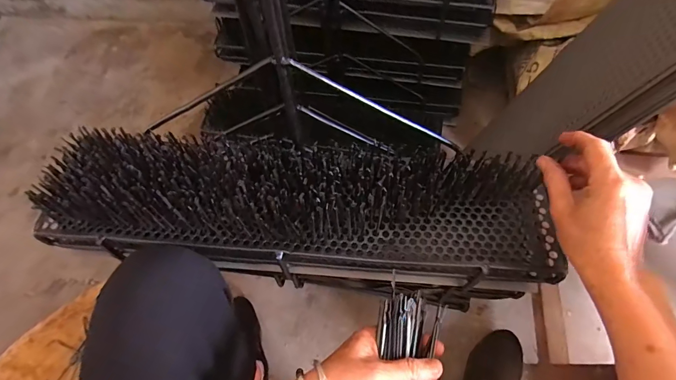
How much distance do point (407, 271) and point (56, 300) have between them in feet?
2.899

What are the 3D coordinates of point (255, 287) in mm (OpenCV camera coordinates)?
(-191, 225, 793)

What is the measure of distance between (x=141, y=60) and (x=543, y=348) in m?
1.404

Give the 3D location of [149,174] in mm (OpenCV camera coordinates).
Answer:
(-215, -18, 391)

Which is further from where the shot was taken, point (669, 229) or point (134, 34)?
point (134, 34)

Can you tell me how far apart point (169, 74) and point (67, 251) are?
595mm

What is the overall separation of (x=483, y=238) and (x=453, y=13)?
48.4 cm

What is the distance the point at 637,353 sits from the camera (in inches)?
9.88

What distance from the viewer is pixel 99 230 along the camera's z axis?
0.409m

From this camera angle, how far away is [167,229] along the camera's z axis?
0.407 metres

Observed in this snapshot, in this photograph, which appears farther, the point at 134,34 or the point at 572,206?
the point at 134,34

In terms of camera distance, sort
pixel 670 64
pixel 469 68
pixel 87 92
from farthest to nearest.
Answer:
1. pixel 87 92
2. pixel 469 68
3. pixel 670 64

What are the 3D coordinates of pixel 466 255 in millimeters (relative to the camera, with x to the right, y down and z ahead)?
(141, 72, 377)

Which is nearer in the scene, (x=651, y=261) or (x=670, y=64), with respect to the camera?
(x=670, y=64)

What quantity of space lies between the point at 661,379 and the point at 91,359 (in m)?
0.465

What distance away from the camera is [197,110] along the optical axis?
1046 millimetres

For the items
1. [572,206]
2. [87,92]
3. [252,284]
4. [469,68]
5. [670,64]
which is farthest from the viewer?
[87,92]

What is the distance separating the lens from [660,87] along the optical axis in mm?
371

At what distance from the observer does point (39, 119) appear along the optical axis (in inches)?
42.61

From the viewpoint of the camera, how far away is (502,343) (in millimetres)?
700

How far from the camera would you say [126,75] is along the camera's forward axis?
1.117 meters

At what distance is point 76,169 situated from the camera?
0.400 metres

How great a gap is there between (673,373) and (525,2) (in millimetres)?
846
